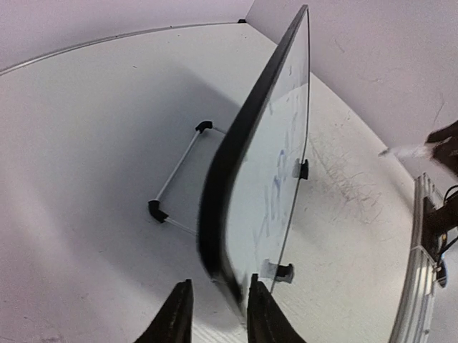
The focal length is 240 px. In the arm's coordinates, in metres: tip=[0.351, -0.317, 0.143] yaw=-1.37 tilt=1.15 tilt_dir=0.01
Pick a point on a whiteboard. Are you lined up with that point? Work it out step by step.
Whiteboard: at (231, 223)
Where the gripper would land if it went straight down: (167, 309)
Offset right in the picture ≈ -0.015 m, ignoring height (the point only appears right of the landing spot because of the viewpoint)
Offset up in the picture ≈ 0.010 m
Picture right, in the arm's axes = (cos(yaw), sin(yaw)) = (cos(-1.37), sin(-1.37)) = (0.199, -0.980)
Picture up, in the arm's axes = (-sin(yaw), cos(yaw)) = (0.980, 0.199)
Move = offset right · picture right + offset up · picture up = -0.015 · (0.199, -0.980) + 0.010 · (0.980, 0.199) = (0.007, 0.017) m
New position = tip + move = (0.351, -0.317) + (0.007, 0.017) = (0.358, -0.300) m
Length of the move = √(0.007² + 0.017²) = 0.018 m
Lined up (within 0.02 m)? 0.018 < 0.02, so yes
